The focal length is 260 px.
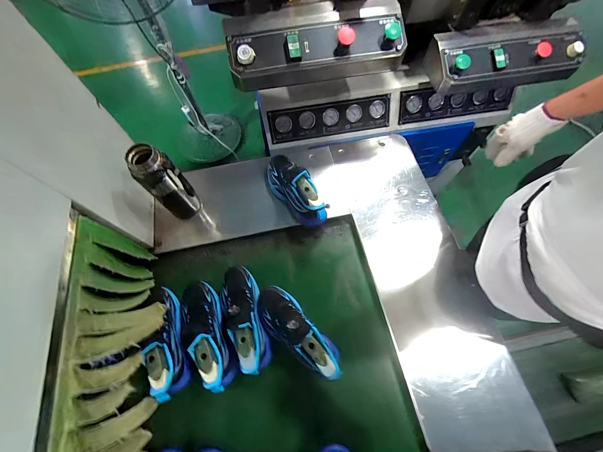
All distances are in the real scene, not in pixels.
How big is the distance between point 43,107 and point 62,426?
1.603 feet

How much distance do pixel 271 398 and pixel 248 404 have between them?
0.06 meters

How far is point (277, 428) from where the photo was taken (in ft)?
1.91

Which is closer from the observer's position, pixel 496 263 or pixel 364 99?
pixel 496 263

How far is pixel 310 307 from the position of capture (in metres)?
0.65

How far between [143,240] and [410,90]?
936mm

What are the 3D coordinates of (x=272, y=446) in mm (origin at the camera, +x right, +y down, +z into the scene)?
(-63, 477, 571)

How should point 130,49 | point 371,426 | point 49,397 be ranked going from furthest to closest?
1. point 130,49
2. point 371,426
3. point 49,397

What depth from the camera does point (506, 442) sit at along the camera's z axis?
1.703 feet

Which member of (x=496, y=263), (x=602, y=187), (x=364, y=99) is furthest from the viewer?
(x=364, y=99)

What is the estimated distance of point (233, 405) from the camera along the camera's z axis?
0.60 m

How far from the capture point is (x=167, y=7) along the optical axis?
3.557ft

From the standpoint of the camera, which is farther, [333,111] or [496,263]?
[333,111]

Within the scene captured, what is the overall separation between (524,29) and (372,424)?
3.674 ft

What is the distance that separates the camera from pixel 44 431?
13.81 inches

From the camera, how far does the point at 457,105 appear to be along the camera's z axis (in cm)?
93.3

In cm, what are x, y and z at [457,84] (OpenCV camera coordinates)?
(45.9, -41.5, 77.4)

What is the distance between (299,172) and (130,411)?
1.888 ft

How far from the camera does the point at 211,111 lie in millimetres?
2365

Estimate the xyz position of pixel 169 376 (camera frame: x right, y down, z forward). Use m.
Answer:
(-0.261, 0.297, 0.521)

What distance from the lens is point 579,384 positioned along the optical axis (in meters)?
0.95

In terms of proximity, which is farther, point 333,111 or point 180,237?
point 333,111

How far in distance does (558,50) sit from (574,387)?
3.735ft
